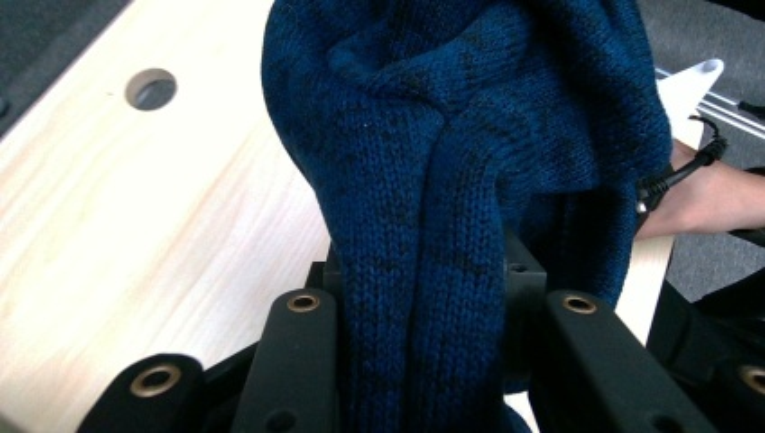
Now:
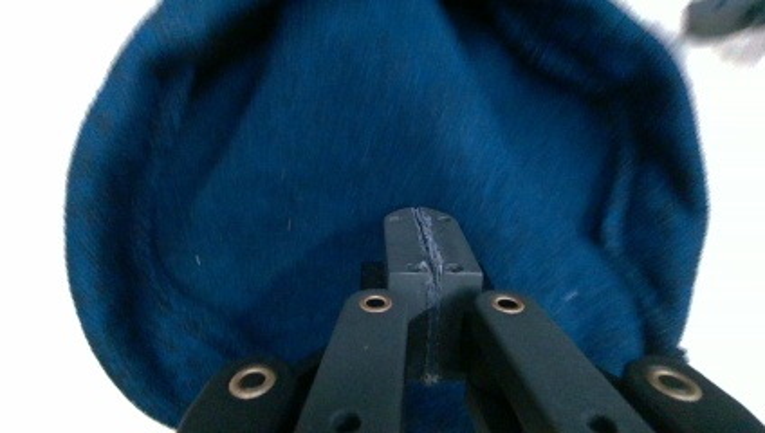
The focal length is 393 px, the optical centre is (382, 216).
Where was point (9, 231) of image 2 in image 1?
out of view
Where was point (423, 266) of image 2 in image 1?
moved
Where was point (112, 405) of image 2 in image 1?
out of view
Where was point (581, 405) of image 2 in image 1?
on the gripper
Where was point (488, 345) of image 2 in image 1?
on the gripper
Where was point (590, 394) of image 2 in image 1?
on the gripper
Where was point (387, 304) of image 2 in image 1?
on the gripper
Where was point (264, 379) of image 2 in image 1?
on the gripper
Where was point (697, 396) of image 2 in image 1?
on the gripper
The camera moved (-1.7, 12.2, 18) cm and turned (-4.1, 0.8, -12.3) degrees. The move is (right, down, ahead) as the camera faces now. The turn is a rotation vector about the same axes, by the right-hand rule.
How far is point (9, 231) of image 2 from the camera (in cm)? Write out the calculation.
Same point in image 1: out of view, so can't triangulate
Estimated depth ~ 12.5 cm
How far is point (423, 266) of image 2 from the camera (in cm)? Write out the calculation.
Same point in image 1: it moved, so can't triangulate
Estimated depth ~ 8.3 cm
